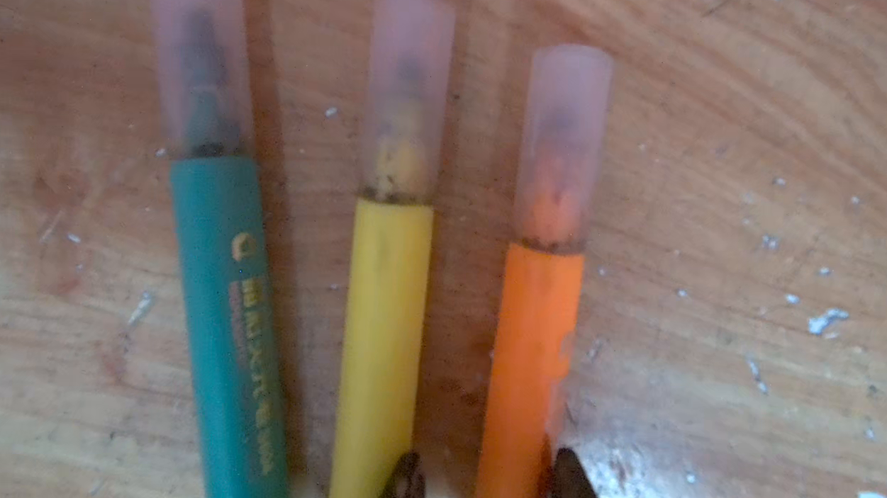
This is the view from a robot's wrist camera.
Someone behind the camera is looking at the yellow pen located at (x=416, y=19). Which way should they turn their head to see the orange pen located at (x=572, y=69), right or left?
right
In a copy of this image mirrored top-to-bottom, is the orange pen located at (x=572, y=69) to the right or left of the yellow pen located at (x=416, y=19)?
right
